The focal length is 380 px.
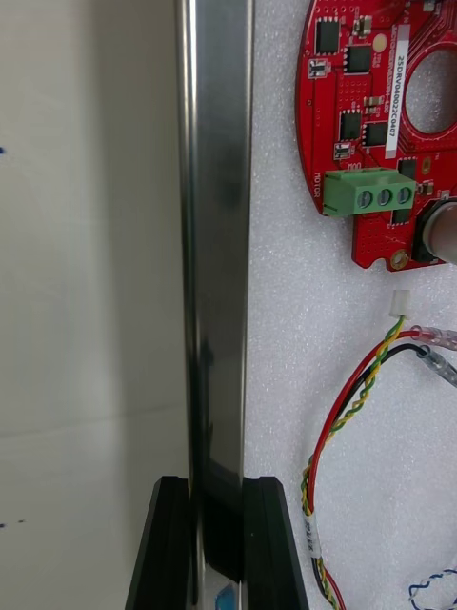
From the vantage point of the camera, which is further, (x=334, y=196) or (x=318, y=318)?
(x=318, y=318)

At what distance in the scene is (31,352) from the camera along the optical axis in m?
0.127

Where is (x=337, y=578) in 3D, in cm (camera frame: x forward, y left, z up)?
(22.0, -6.9, -16.2)

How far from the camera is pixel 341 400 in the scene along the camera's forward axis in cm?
17.2

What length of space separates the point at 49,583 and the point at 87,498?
1.85 inches

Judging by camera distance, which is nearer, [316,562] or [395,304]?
[395,304]

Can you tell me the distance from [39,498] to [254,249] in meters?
0.128

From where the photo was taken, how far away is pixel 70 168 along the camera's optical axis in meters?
0.113

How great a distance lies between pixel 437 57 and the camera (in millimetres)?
133

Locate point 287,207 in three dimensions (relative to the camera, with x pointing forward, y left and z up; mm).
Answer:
(136, -24, 35)

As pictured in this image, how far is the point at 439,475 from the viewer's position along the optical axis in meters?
0.216

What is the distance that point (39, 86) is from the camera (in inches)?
4.09

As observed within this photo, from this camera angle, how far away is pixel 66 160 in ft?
0.367

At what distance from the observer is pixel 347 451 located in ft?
0.613

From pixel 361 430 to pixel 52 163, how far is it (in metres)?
0.174

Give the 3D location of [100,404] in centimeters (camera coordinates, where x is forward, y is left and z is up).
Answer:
(14.0, 4.5, -3.7)

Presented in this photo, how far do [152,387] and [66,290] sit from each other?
0.049 m

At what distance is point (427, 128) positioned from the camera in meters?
0.141

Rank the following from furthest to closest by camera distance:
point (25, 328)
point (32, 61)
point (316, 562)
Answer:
point (316, 562) > point (25, 328) > point (32, 61)

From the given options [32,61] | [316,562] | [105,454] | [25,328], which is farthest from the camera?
[316,562]

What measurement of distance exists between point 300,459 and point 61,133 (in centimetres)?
16.7

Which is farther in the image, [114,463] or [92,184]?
[114,463]

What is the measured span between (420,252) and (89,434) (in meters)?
0.149
